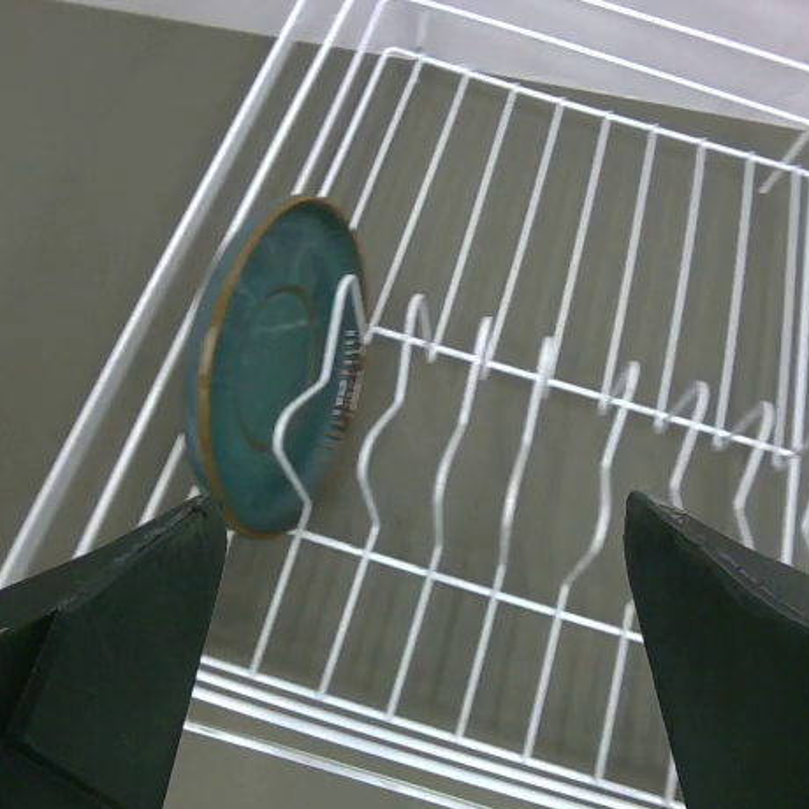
### A person stands in front of the camera, facing it. Which of their hands, left or right, is farther from the dark teal round plastic plate @ (x=261, y=320)?
Left.

### Suppose you stand behind the camera facing the same way. Which shoulder, left or right, is the dish rack @ (x=597, y=276) farther from?
Left.

